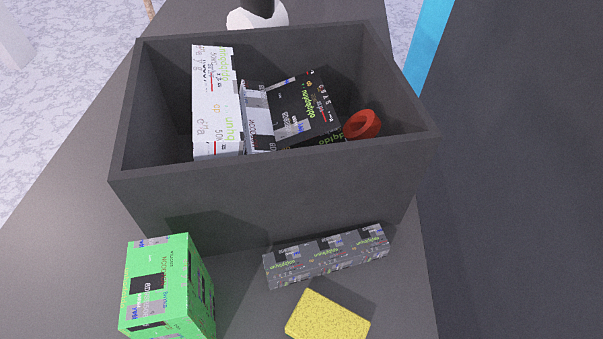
1. From the camera, how far is the box at [325, 255]? I need it in metres. Leave out the unit.
0.515
2. What's the depth to the surface at [261, 46]? I need it in metres. Leave out the unit.
0.596
3. What's the length of the vector from the box at [325, 255] to the surface at [400, 57]? I need it in metres. Leave out the unit.
2.007
4. Please tell me the depth of the surface at [359, 63] as seen from the camera. I need it in metres. Leave out the unit.
0.647
5. Which is farther from the spot the photo was taken from, the surface at [293, 72] or the surface at [295, 114]?
surface at [293, 72]
6. When you look at this picture and think about how far things are from the camera, which would you say is nearer, the surface at [183, 58] or the surface at [400, 57]?
surface at [183, 58]
